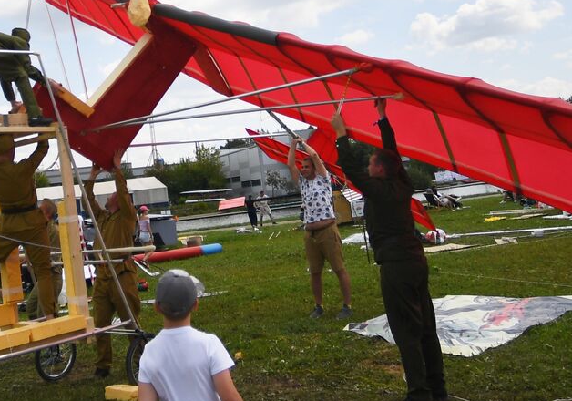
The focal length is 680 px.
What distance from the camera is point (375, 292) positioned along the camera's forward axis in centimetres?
1104

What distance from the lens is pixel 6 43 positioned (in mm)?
5792

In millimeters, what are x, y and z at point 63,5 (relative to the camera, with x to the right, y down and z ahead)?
(-2892, -2518, 8550)

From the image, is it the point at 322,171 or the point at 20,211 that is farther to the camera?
the point at 322,171

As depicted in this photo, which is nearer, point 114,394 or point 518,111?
point 518,111

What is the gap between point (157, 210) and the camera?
4587 centimetres

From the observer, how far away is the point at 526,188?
5291 millimetres

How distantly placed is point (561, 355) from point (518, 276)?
5270 mm

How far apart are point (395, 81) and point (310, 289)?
7.50 meters

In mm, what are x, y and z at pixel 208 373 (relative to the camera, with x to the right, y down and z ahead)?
(-329, 717, 2788)

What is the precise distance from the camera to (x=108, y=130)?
671 centimetres

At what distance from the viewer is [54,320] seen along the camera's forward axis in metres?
5.58

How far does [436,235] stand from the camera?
1823 cm

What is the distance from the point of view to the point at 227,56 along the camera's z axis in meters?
7.05

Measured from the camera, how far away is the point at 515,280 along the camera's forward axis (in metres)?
11.3

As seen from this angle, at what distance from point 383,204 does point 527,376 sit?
6.99 feet

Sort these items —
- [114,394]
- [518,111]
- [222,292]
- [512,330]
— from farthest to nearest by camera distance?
1. [222,292]
2. [512,330]
3. [114,394]
4. [518,111]

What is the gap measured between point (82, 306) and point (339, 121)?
2724mm

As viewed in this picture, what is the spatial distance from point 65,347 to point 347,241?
44.3 ft

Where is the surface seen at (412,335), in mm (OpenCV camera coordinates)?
(965, 1050, 5332)

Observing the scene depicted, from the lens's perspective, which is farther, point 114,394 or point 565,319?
point 565,319

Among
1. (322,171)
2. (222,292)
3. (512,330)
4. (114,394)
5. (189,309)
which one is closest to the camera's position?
(189,309)

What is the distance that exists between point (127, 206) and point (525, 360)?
14.2ft
